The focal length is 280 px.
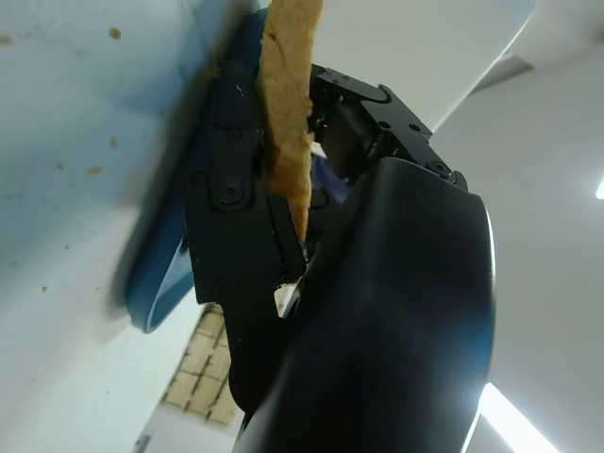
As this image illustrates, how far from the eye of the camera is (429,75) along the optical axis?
0.844 feet

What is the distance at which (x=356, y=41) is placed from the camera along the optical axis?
0.25 metres

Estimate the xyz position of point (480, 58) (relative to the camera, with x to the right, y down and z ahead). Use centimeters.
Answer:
(16.1, -13.9, 23.9)

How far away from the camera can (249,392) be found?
68 millimetres

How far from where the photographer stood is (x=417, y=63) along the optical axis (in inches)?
9.95

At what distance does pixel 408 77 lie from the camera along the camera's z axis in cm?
26.3

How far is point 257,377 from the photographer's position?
0.225 feet

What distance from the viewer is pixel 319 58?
267 millimetres

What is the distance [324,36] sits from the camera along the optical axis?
25.3 cm

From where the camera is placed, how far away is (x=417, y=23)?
9.13 inches
